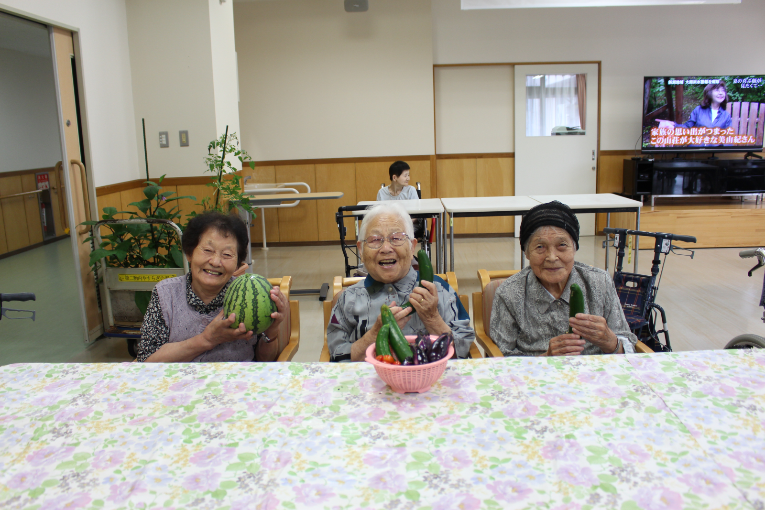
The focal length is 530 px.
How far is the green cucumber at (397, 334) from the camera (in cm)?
115.1
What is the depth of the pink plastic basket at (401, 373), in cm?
112.9
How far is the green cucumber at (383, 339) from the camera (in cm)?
117.2
